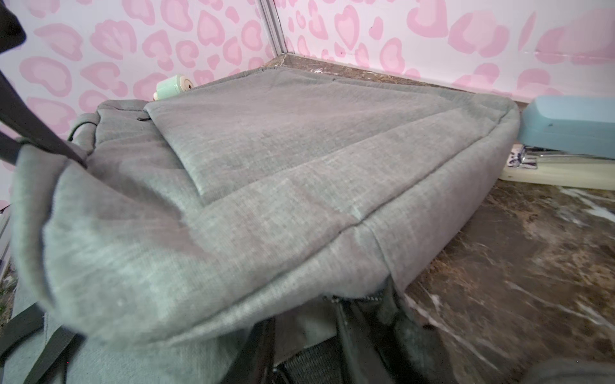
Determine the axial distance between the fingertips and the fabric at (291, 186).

The gripper's remaining advance to be level with the fabric at (291, 186) is 2.1 centimetres.

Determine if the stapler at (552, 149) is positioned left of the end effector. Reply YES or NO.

NO.

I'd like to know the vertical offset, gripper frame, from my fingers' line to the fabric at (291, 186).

In the gripper frame, the vertical correction needed to align with the fabric at (291, 186) is 4.9 centimetres up.

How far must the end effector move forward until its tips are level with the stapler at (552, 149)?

The axial distance from the jaws to the stapler at (552, 149) is 13.0 centimetres.

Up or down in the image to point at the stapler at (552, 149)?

In image space, the end effector points at the stapler at (552, 149) after moving up.

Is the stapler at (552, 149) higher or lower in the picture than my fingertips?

In the picture, the stapler at (552, 149) appears higher than the fingertips.

